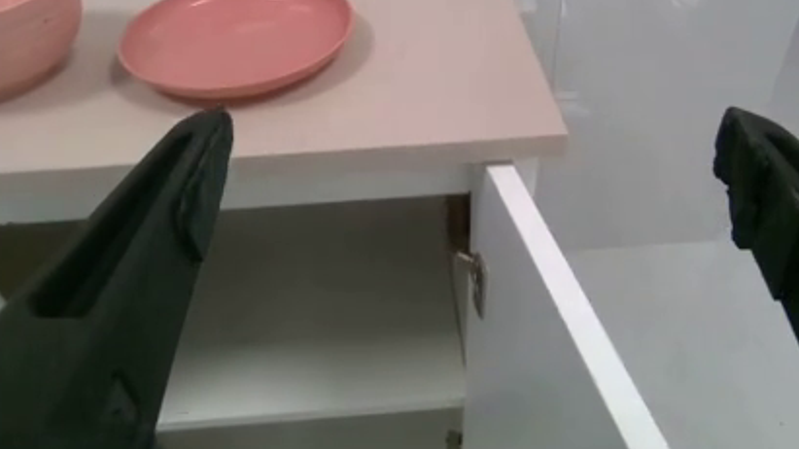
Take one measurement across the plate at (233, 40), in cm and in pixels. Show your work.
Real size ≈ 16.4 cm
Endpoints: (118, 48), (351, 33)
Apparent size = √((351 − 118)² + (48 − 33)²) = 233 px
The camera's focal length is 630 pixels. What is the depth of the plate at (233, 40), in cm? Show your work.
Depth = focal length × real size ÷ apparent size = 630 × 16.4 ÷ 233 = 44.3 cm
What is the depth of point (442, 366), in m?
0.657
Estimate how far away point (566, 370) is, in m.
0.320
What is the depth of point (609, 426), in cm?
27.6
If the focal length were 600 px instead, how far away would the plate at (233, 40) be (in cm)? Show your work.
Depth = focal length × real size ÷ apparent size = 600 × 16.4 ÷ 233 = 42.2 cm
